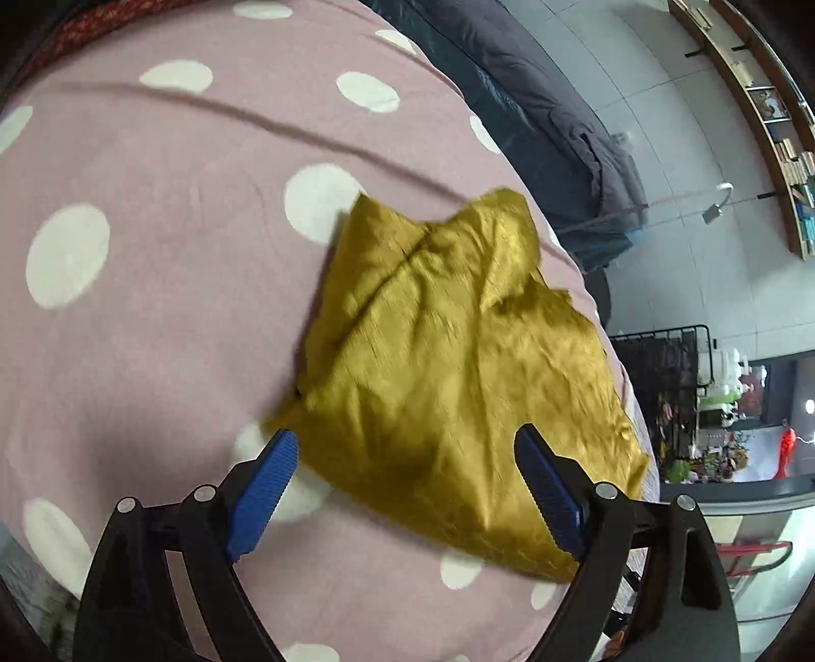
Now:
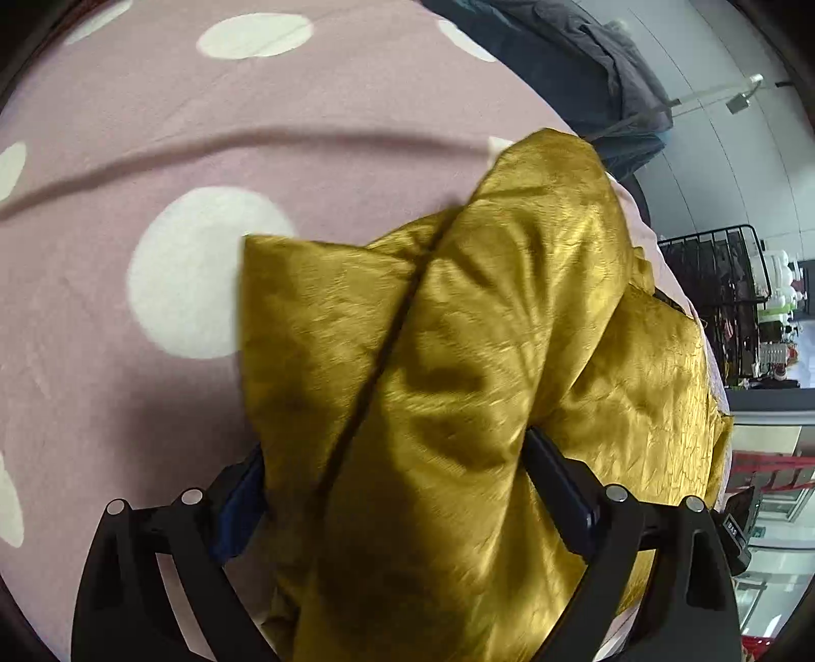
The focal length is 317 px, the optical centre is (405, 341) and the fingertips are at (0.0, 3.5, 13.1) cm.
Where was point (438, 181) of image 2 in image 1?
[445, 209]
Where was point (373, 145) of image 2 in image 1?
[418, 181]
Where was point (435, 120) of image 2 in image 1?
[452, 179]
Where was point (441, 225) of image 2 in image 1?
[440, 225]
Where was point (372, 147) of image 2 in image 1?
[417, 182]
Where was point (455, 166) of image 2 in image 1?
[456, 206]
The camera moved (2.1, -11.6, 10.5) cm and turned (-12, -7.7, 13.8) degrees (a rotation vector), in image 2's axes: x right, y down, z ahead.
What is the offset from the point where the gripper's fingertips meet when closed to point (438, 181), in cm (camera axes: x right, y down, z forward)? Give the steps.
Same point in image 1: (445, 209)
Lens distortion: small
Without the rotation = (445, 209) rotated by (12, 7.7, -13.8) degrees = (450, 106)
Disparity in y = 106 − 181 = -75 px
Pixels from centre = 106 − 341 = -235 px
Depth = (focal length × move down − pixels from centre × move ahead) / disparity = (317 × (-11.6) − (-235) × 10.5) / (-75) = (-3677.2 − (-2467.5)) / (-75) = -1209.7 / (-75) = 16.1 cm
Right of the camera ≈ 1.9 cm
Down from the camera ≈ -9.0 cm
From the fingertips = (right, down, depth) − fingertips = (1.9, -9.0, 16.1) − (0.0, 3.5, 13.1) = (1.9, -12.5, 3.0) cm
Is that point where the fingertips would close? no
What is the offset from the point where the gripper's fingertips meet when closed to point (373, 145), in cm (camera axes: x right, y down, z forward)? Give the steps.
Same point in image 1: (418, 181)
Lens distortion: large, but it has little effect on this depth
Without the rotation = (418, 181) rotated by (12, 7.7, -13.8) degrees = (412, 82)
Disparity in y = 82 − 145 = -63 px
Pixels from centre = 82 − 341 = -259 px
Depth = (focal length × move down − pixels from centre × move ahead) / disparity = (317 × (-11.6) − (-259) × 10.5) / (-63) = (-3677.2 − (-2719.5)) / (-63) = -957.7 / (-63) = 15.2 cm
Right of the camera ≈ -1.8 cm
Down from the camera ≈ -11.0 cm
From the fingertips = (right, down, depth) − fingertips = (-1.8, -11.0, 15.2) − (0.0, 3.5, 13.1) = (-1.8, -14.5, 2.1) cm
Is that point where the fingertips would close? no
